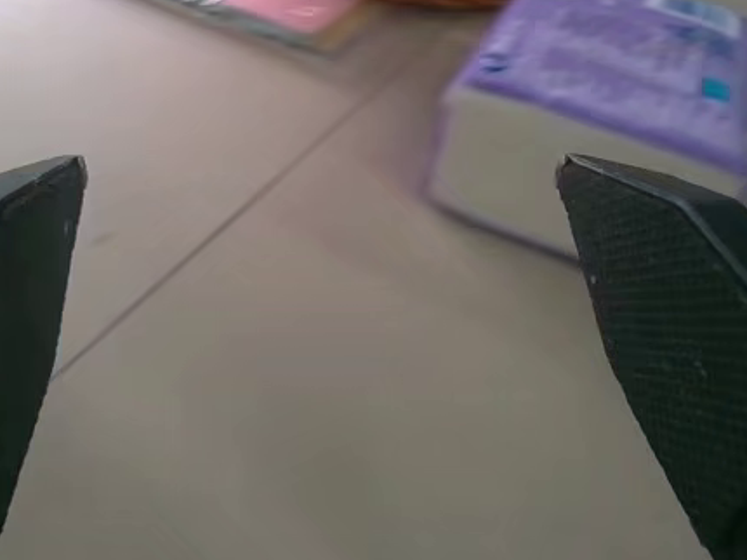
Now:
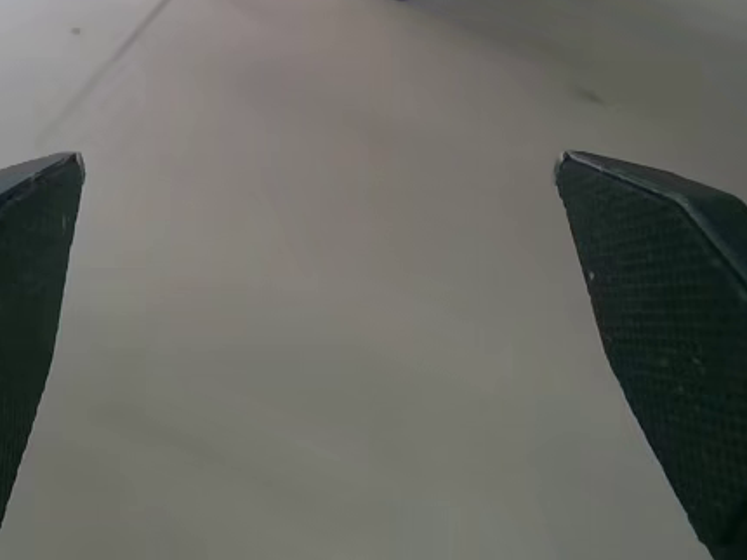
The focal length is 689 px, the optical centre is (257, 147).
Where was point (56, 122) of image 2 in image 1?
hidden
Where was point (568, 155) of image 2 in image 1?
on the gripper
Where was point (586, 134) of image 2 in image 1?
out of view
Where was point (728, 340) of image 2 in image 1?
on the gripper
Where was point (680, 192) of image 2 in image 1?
on the gripper
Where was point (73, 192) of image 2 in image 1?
on the gripper
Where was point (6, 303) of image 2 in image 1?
on the gripper
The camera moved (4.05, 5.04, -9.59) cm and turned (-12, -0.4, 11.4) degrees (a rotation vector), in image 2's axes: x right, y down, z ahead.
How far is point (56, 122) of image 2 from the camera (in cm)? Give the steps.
Same point in image 1: hidden, so can't triangulate
Depth by eye ~ 31.8 cm
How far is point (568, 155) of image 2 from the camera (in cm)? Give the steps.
Same point in image 1: it moves with the camera, so can't triangulate
Depth by eye ~ 9.9 cm
